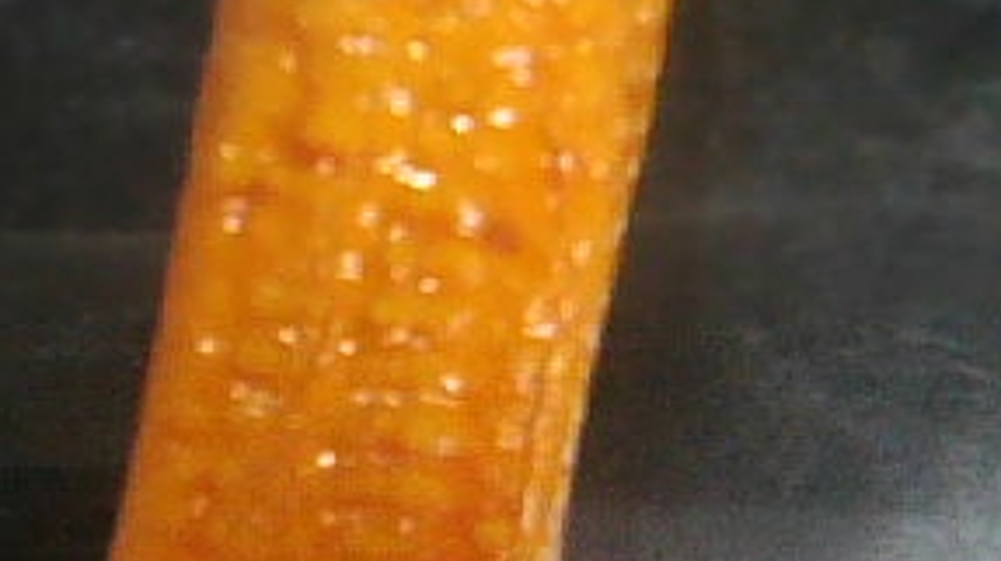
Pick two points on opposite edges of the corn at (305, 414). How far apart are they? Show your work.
Real span ≈ 3.3 cm
Edges: (149, 391), (569, 455)
Span in the image = √((569 − 149)² + (455 − 391)²) = 425 px
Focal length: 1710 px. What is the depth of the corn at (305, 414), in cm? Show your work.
Distance = focal length × real span / span in the image = 1710 × 3.3 / 425 = 13.3 cm
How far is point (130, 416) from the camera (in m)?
0.168
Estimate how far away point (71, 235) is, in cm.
16.7
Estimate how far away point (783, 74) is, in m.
0.161
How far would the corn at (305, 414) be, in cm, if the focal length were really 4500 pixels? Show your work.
Distance = focal length × real span / span in the image = 4500 × 3.3 / 425 = 34.9 cm
